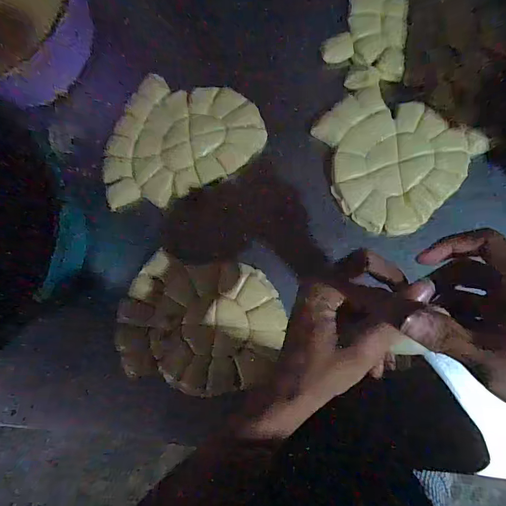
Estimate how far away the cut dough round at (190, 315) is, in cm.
47.7
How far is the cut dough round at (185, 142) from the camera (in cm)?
51.0
